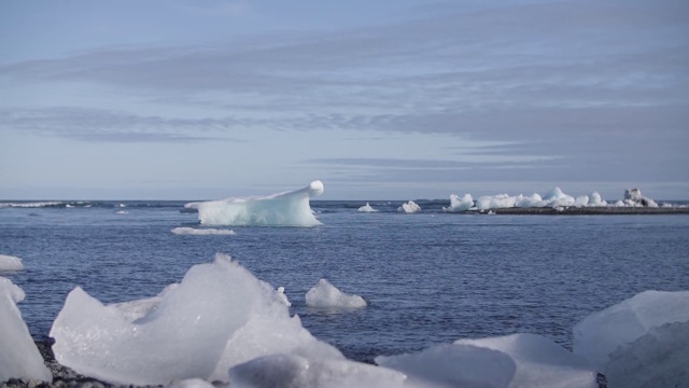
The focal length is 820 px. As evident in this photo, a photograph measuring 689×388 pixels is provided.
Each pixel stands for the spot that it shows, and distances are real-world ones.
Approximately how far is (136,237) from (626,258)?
1802 cm

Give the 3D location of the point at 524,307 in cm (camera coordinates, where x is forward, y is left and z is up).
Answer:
(1392, -306, -193)

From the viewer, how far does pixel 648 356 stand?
6.56 m

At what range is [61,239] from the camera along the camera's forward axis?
1182 inches

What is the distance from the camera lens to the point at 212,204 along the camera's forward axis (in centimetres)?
3894

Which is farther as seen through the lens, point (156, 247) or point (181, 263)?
point (156, 247)

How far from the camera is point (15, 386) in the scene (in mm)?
6316

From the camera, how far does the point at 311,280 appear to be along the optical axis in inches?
702

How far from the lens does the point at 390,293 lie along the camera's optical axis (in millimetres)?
15594

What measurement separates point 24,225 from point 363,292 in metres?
31.0

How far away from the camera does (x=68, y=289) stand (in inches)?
619

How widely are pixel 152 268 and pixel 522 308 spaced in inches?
380

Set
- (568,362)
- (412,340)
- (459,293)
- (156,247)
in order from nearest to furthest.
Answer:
(568,362) → (412,340) → (459,293) → (156,247)

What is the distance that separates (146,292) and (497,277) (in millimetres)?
7810

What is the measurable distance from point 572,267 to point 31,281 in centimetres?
1285

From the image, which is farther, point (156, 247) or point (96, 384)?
point (156, 247)

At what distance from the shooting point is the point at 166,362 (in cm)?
642

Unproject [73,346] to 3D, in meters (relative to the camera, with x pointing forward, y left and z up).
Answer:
(6.40, 2.11, -1.19)

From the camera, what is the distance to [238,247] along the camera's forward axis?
27.1m

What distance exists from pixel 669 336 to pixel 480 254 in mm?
17995

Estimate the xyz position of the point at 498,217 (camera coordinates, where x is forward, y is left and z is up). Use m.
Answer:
(54.16, -10.19, -1.53)

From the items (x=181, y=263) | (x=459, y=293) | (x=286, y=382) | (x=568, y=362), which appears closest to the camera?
(x=286, y=382)
